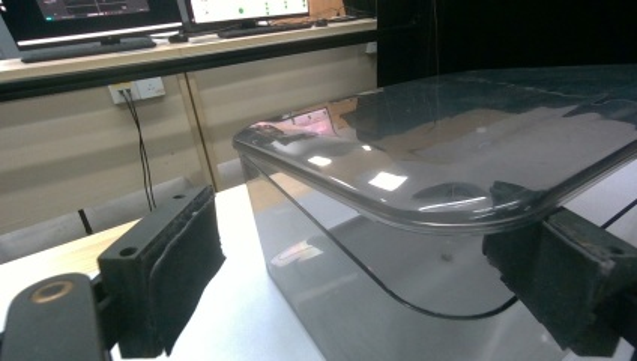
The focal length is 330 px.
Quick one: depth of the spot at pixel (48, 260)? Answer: approx. 0.305 m
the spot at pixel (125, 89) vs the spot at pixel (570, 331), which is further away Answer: the spot at pixel (125, 89)
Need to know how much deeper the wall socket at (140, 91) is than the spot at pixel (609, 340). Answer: approx. 1.070 m
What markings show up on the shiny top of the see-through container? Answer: There are bright white patches of reflected light on its glossy surface.
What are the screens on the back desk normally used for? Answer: Displaying a computer's output.
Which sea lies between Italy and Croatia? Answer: The Adriatic Sea lies between Italy and Croatia.
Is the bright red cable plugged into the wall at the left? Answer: It's black, not red.
